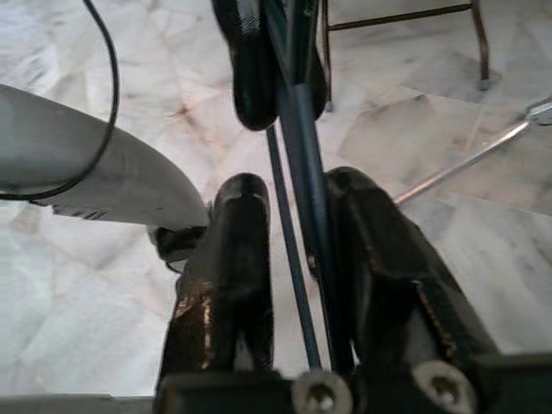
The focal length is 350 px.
Relative to the camera, pixel (360, 134) sits at a depth of 993 mm.
Seen from the camera, pixel (338, 97) lies at a depth of 1064 mm.
In camera coordinates, pixel (236, 100) has a depth of 109 mm.
For pixel (64, 87) versus pixel (404, 131), closer to the camera is pixel (404, 131).
The photo places pixel (550, 302) at a depth of 768 mm.
